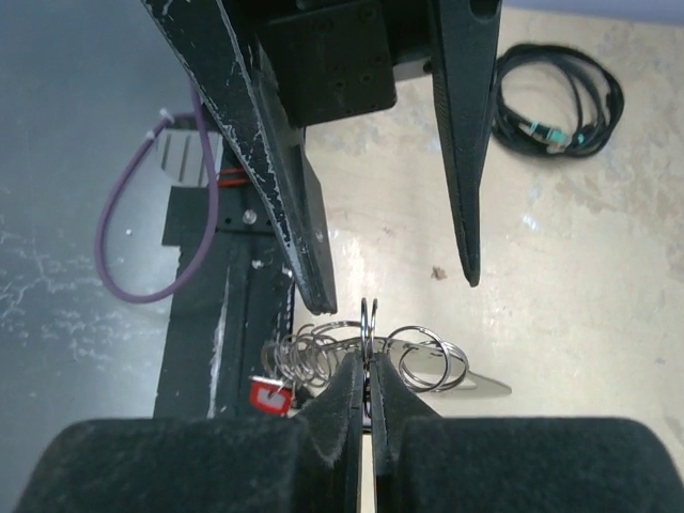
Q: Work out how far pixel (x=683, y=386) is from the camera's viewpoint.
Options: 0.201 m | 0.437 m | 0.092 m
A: 0.437 m
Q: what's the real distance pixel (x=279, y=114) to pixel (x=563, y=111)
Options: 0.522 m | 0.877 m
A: 0.522 m
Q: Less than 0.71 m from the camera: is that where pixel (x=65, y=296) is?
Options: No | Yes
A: Yes
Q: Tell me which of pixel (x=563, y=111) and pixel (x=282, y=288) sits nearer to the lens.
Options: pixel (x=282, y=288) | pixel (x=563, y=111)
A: pixel (x=282, y=288)
